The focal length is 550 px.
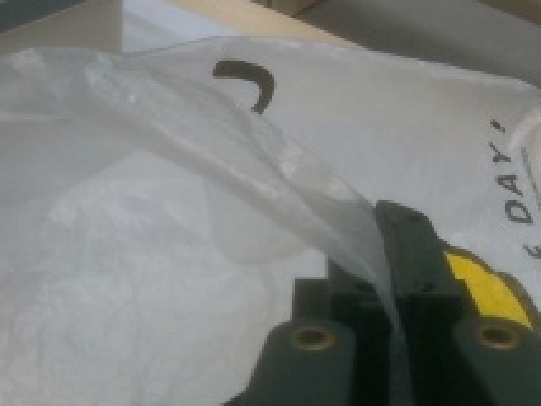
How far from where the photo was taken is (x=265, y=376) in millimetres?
62

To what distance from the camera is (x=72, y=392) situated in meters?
0.210

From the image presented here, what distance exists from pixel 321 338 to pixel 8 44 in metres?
0.270

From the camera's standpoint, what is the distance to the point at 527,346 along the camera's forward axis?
64 millimetres

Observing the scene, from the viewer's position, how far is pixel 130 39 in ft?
1.482

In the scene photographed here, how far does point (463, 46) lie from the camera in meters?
1.995

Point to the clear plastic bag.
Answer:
(102, 249)

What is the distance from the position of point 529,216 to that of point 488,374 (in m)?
0.234

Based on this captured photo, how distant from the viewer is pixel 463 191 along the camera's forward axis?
0.269 m

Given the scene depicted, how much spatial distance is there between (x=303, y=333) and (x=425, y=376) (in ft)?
0.061

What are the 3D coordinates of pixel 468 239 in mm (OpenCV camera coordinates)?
(96, 18, 258)

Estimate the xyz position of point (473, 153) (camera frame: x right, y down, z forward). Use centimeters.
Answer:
(10.4, -2.5, 27.4)

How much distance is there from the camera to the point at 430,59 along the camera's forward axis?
1894mm

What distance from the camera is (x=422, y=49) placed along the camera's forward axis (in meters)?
1.937
